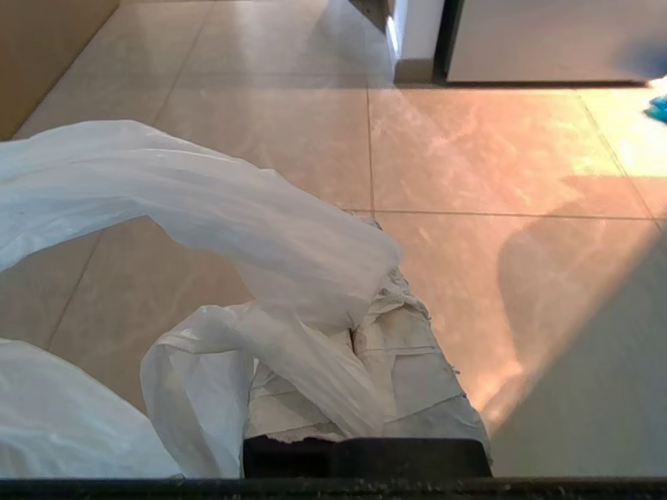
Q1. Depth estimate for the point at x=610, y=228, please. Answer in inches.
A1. ~40.3 in

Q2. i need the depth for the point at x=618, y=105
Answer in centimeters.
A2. ~135.1 cm

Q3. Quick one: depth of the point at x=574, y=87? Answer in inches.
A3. ~55.4 in

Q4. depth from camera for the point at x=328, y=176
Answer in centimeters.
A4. ~111.8 cm

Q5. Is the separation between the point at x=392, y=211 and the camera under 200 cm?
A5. Yes

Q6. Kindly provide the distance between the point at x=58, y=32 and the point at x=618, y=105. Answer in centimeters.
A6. ~175.9 cm

